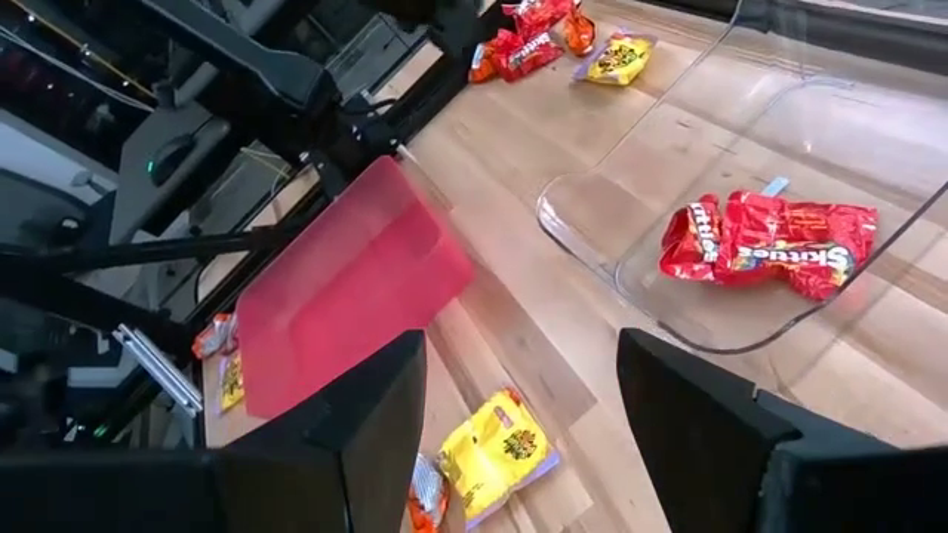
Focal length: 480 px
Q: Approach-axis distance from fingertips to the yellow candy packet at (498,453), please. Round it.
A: 0.18 metres forward.
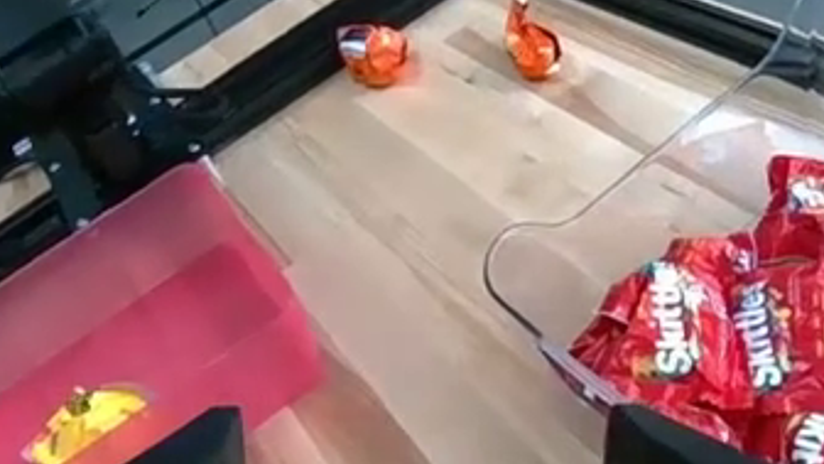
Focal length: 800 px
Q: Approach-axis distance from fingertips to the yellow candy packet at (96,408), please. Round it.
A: 0.33 metres forward.
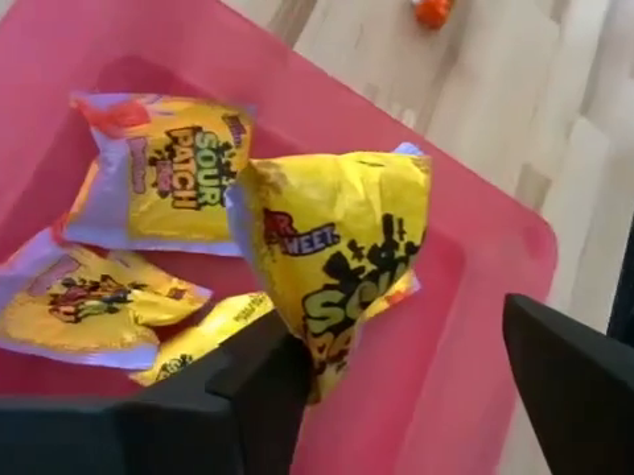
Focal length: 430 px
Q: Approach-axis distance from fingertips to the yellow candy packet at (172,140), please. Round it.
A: 0.10 metres forward.
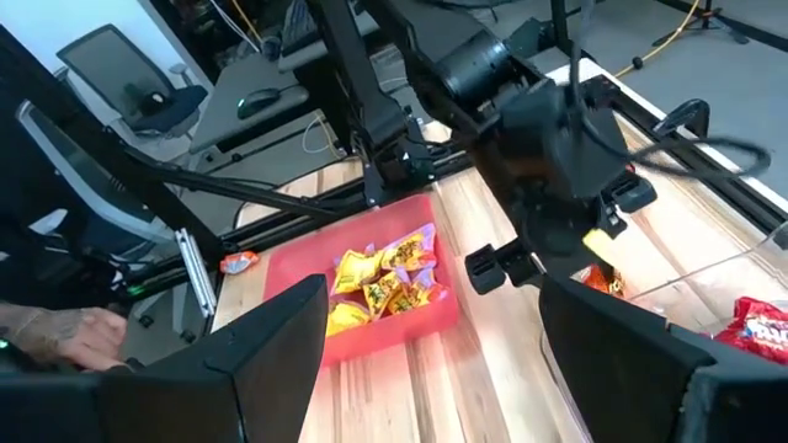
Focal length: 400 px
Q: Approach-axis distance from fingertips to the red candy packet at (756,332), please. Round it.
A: 0.19 metres forward.
